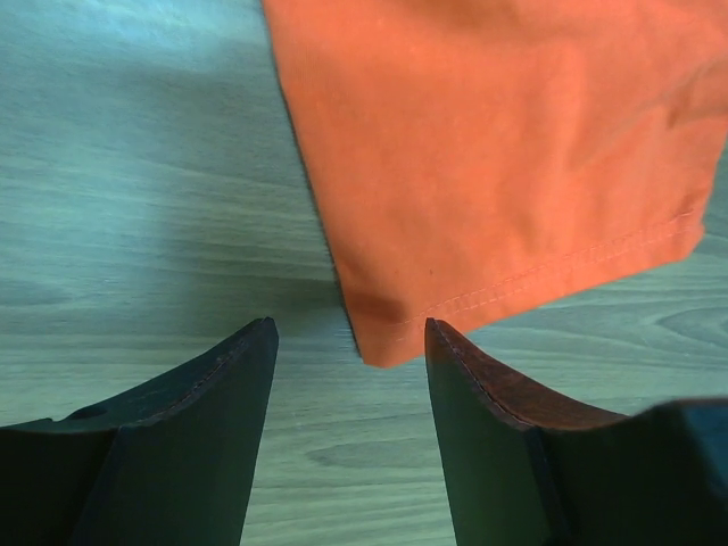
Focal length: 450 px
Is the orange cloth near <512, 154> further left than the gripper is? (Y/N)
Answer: N
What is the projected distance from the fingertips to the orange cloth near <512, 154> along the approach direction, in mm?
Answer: 50 mm more.
